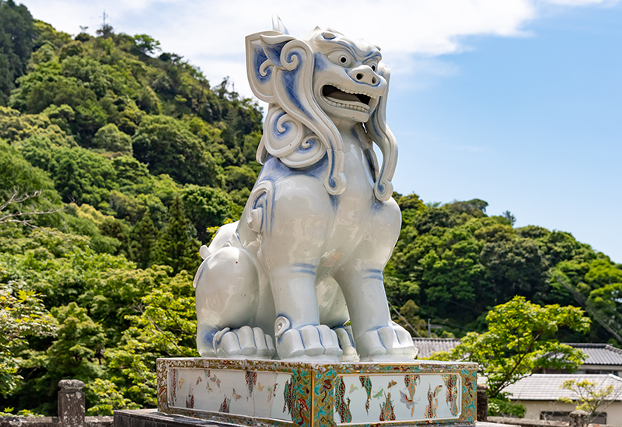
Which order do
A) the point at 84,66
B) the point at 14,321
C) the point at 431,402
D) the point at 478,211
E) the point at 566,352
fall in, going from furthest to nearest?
1. the point at 84,66
2. the point at 478,211
3. the point at 566,352
4. the point at 14,321
5. the point at 431,402

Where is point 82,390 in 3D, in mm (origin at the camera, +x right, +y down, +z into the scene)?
(-3242, 2510, 8547)

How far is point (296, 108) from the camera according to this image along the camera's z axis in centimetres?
327

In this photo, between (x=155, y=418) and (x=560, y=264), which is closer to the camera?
(x=155, y=418)

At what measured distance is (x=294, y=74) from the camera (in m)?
3.30

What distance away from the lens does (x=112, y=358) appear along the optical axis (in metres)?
11.3

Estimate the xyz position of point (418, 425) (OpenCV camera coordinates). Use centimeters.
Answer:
(52, 103, 294)

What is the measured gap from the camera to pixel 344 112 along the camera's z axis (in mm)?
3330

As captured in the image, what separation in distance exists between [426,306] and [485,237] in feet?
21.6

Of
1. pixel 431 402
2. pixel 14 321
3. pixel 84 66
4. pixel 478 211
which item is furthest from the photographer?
pixel 84 66

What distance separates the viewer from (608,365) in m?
23.9

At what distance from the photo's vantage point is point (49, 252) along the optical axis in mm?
20531

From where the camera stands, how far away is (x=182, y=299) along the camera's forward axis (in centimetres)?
1083

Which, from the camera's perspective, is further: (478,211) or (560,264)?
(478,211)

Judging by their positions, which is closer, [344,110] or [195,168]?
[344,110]

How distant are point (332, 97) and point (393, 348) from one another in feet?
4.59

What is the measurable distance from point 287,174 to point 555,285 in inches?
1404

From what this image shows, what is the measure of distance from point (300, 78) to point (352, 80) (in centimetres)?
28

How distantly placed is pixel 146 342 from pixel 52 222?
17352mm

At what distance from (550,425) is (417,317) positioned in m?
24.0

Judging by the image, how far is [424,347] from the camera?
2500cm

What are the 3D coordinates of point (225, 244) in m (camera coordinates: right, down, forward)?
(-0.53, 0.19, 3.73)

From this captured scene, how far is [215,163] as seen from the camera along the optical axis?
49656mm
